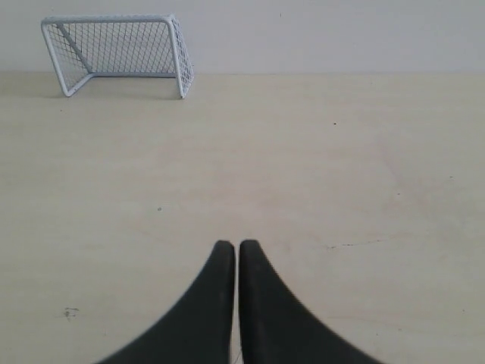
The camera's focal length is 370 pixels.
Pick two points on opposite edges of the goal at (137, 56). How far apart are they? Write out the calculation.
True span ~ 21.1 cm
Endpoints: (51, 58), (188, 55)
Span in pixels = sqrt((188 - 51)**2 + (58 - 55)**2) = 137 px
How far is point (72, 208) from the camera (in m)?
0.40
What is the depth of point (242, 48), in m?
0.64
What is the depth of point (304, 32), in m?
0.61
